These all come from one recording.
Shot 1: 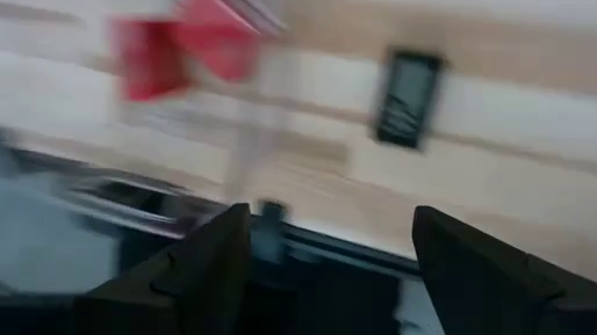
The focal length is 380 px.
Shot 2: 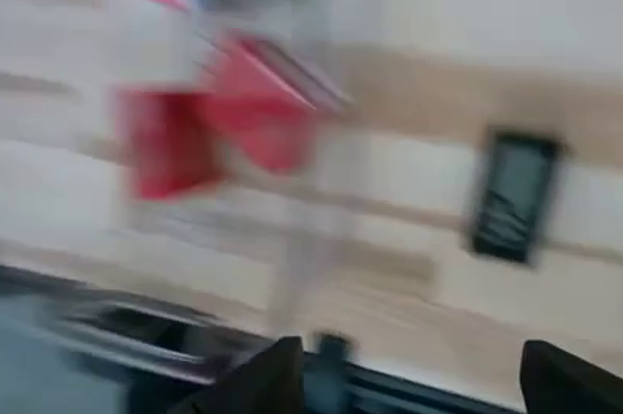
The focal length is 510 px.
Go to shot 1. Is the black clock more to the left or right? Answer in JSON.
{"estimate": "right"}
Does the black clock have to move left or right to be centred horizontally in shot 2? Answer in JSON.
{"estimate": "left"}
